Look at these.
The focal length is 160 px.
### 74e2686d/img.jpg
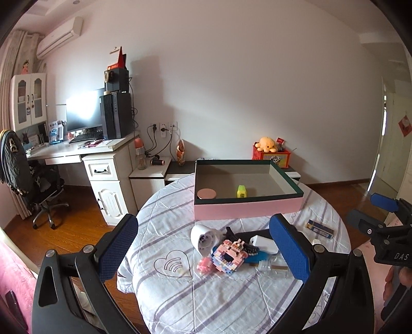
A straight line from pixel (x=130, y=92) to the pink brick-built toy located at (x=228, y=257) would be 1525 millimeters long.
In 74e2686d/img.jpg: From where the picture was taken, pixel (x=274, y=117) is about 1393 millimeters away.
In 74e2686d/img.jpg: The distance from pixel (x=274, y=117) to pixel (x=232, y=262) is 1498 millimeters.
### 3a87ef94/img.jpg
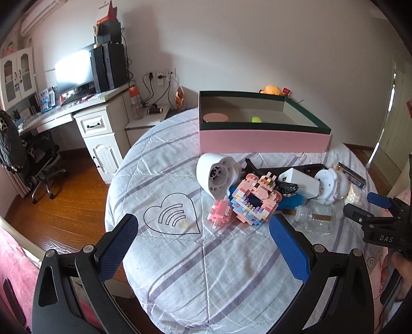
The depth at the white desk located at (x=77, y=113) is 775 millimeters.
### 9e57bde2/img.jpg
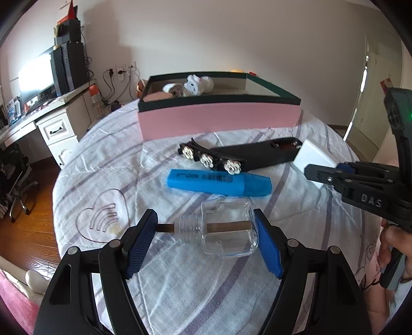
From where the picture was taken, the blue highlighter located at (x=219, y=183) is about 145 millimeters away.
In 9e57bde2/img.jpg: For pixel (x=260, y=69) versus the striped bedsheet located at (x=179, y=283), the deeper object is pixel (x=260, y=69).
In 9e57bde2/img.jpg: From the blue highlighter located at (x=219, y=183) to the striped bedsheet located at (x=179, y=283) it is 92 millimeters.
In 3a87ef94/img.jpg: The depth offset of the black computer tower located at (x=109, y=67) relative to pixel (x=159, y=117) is -346 millimeters.
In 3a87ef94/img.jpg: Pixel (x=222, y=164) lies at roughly 193 millimeters from the camera.
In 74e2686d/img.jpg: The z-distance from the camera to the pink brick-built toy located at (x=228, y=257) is 233 millimeters.
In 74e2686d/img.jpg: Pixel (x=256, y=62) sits 1185 millimeters from the camera.
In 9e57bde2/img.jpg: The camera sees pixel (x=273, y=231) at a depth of 82 millimeters.
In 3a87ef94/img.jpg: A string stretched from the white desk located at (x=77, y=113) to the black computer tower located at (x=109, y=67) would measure 386 millimeters.
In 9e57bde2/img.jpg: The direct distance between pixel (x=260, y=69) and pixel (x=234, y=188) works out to 1553 millimeters.
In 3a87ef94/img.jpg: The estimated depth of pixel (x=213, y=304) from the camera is 103 millimeters.
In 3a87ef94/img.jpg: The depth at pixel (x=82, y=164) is 1423 millimeters.
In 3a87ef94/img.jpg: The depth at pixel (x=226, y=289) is 112 millimeters.
